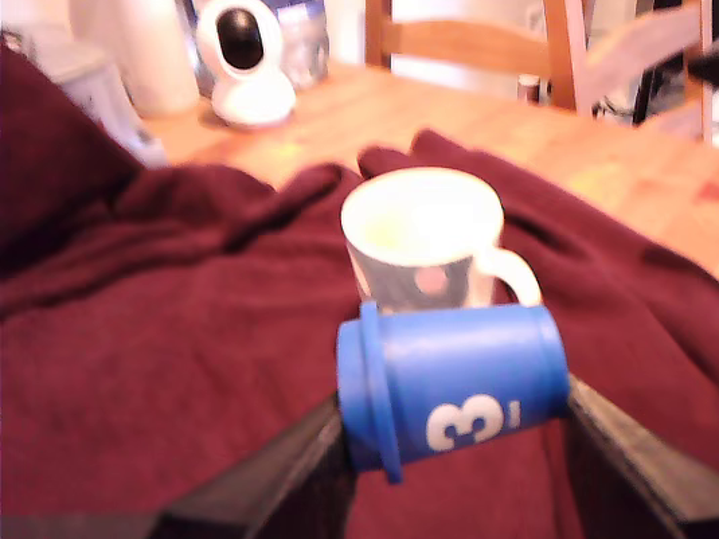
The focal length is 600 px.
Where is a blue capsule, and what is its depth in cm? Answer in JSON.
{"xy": [452, 390], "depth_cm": 11.2}
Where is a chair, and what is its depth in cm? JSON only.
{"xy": [563, 18], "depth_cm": 62.7}
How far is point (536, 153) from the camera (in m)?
0.551
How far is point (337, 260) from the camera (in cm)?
41.4
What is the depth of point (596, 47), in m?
0.691
